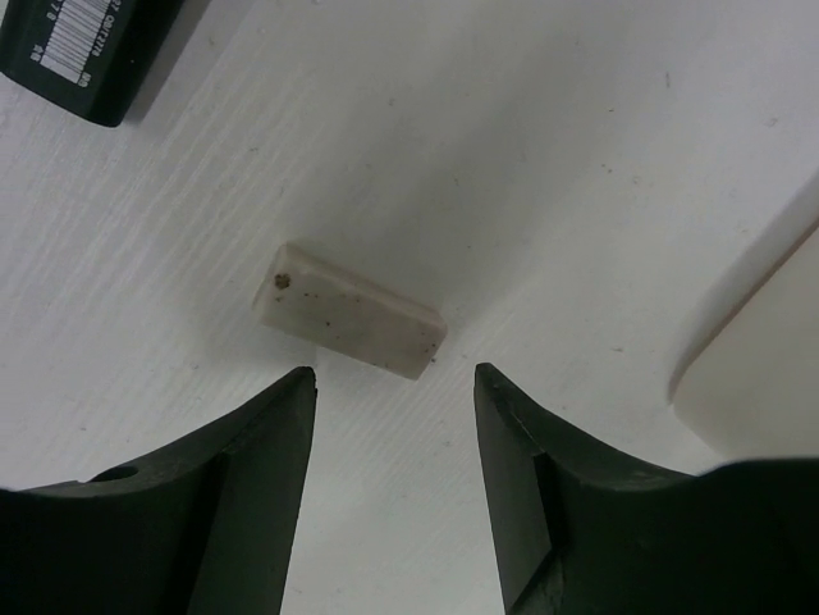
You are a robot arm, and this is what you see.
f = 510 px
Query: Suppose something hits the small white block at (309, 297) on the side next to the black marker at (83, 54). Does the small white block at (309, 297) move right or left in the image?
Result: right
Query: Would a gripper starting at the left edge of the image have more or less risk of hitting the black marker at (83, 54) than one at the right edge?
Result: more
